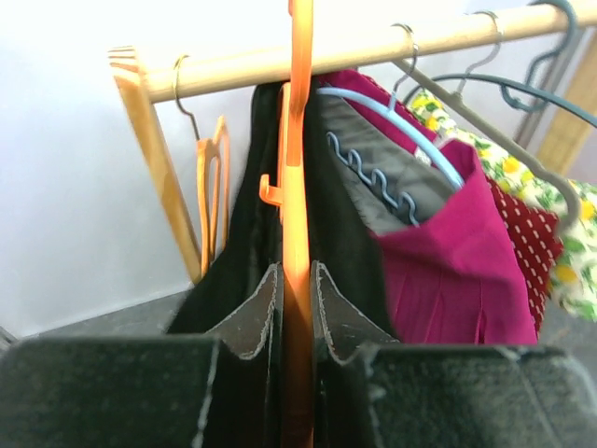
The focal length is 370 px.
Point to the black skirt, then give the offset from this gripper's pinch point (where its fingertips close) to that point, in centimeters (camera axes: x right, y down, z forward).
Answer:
(244, 252), offset (-3.0, -0.4, 4.7)

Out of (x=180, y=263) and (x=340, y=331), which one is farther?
(x=180, y=263)

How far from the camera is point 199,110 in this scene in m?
0.56

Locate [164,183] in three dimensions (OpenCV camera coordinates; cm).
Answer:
(-11.7, -3.5, 30.6)

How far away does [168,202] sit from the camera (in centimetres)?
31.8

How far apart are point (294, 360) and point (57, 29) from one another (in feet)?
1.69

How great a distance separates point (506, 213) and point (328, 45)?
0.848ft

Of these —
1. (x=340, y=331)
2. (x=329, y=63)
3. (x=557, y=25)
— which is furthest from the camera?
(x=557, y=25)

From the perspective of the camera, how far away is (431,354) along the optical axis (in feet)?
0.11

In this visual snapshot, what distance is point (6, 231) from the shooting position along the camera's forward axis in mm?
583

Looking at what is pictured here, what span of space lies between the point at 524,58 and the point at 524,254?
1.778ft

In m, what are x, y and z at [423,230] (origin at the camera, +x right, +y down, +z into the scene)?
(0.105, 0.004, 0.319)

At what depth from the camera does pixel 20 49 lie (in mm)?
435

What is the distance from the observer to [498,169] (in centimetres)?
46.5

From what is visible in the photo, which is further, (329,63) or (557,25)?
(557,25)

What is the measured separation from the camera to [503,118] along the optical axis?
818mm

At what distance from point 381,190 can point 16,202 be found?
54.9 cm

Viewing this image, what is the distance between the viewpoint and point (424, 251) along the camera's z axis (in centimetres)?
34.9
